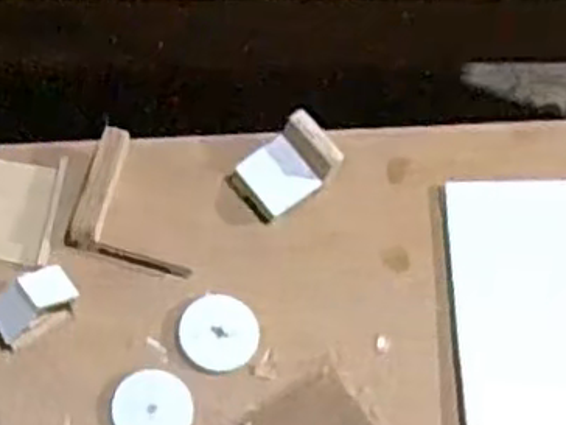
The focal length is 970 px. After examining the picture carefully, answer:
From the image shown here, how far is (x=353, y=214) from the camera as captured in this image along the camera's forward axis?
0.75 metres

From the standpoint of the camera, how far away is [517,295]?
74.9cm

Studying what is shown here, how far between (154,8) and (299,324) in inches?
11.29

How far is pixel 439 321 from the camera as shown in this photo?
0.73 meters

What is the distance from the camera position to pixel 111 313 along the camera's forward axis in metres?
0.69

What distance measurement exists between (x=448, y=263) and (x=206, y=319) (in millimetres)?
183

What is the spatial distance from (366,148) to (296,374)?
190 millimetres

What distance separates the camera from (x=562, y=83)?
1.67 meters

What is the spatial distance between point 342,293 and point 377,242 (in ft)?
0.16

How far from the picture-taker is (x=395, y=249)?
74.3 cm

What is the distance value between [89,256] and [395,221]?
228 millimetres

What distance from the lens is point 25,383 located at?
2.177 feet

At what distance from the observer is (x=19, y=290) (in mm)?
629

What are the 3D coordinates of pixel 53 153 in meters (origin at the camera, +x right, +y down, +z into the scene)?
(-0.177, -0.047, 0.744)

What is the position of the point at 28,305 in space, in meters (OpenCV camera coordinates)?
(-0.168, 0.061, 0.628)

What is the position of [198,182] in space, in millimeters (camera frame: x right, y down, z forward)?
(-65, -22, 742)

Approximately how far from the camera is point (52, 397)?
662 millimetres

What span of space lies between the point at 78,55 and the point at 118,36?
0.120 ft
